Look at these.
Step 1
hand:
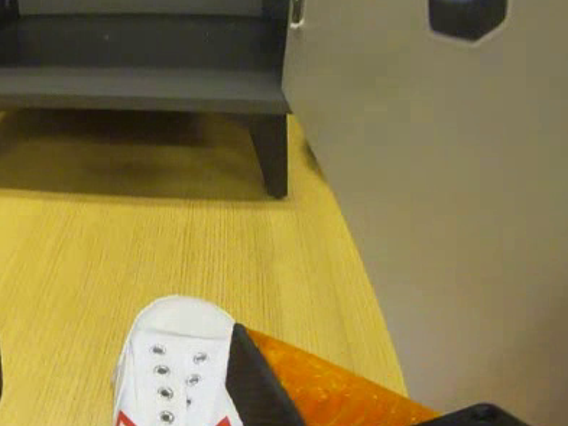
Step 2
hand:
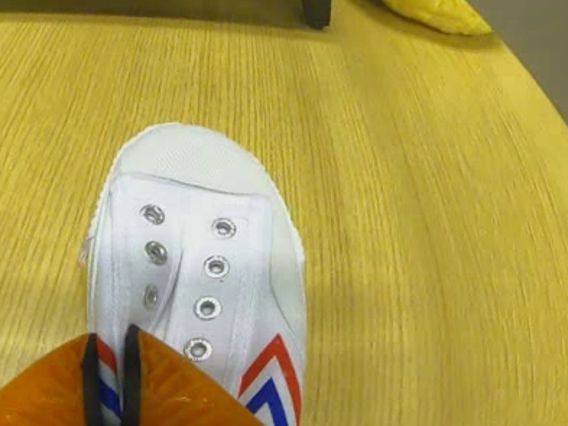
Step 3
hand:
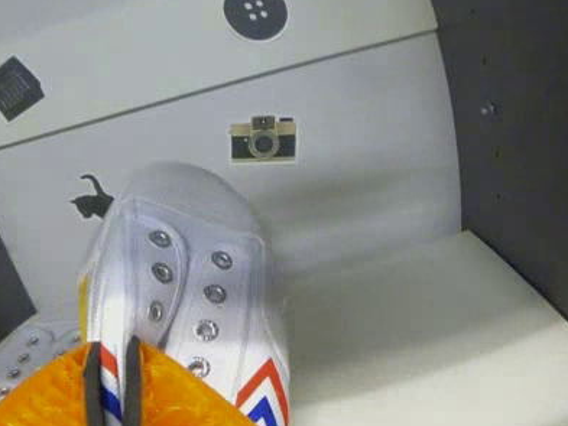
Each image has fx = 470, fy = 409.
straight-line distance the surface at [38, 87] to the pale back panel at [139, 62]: 7.9 cm
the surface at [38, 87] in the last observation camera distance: 29.2 cm
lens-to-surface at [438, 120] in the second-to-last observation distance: 28.2 cm
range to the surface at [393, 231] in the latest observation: 37.4 cm
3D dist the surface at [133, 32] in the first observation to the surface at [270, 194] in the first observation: 24.6 cm
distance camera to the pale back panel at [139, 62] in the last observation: 29.4 cm
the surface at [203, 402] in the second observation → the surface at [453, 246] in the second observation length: 16.9 cm
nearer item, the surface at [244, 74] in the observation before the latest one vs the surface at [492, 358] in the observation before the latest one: the surface at [492, 358] in the observation before the latest one
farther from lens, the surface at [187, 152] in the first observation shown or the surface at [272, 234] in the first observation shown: the surface at [187, 152] in the first observation shown
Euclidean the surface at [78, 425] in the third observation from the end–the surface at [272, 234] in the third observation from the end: 22.4 cm
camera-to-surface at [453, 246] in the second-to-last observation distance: 23.7 cm
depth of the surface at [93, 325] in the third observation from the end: 29.7 cm
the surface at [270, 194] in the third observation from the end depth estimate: 42.8 cm
